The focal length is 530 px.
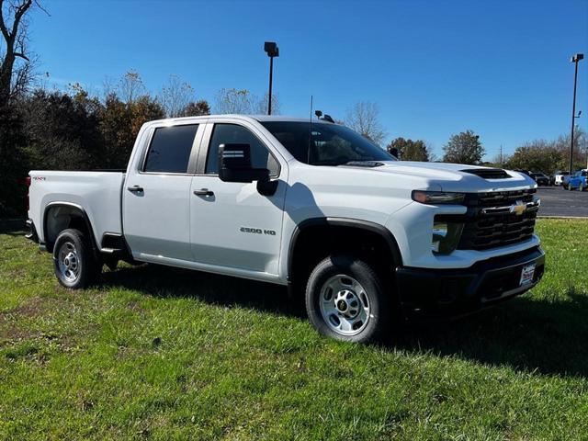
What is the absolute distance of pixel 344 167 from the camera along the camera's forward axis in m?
4.35

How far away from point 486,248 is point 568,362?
1.03 m

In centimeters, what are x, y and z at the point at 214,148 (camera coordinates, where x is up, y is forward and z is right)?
(70, 519, -77)

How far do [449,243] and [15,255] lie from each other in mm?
7668

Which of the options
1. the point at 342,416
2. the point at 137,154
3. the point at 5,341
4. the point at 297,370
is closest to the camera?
the point at 342,416

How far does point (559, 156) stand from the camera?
7481cm

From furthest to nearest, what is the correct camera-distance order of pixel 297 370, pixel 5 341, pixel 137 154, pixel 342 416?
pixel 137 154, pixel 5 341, pixel 297 370, pixel 342 416

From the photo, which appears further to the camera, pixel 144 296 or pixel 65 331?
pixel 144 296

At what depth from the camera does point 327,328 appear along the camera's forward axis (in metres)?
4.45

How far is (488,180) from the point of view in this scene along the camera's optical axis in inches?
160

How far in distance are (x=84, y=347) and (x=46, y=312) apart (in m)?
1.24

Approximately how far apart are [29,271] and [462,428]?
6.43 metres

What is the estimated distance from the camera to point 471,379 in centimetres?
368

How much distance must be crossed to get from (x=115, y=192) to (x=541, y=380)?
4507 millimetres

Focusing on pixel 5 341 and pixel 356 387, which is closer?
pixel 356 387

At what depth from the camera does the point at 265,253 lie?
4688 mm

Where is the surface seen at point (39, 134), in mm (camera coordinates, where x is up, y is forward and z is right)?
(3700, 22953, -10982)

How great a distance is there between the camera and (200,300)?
18.6 feet

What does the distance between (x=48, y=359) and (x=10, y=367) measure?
0.87 ft

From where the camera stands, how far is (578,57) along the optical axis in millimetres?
48344

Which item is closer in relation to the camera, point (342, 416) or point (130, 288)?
point (342, 416)

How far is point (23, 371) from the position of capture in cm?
392

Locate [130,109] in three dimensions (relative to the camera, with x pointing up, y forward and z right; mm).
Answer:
(7135, 34344, -10510)
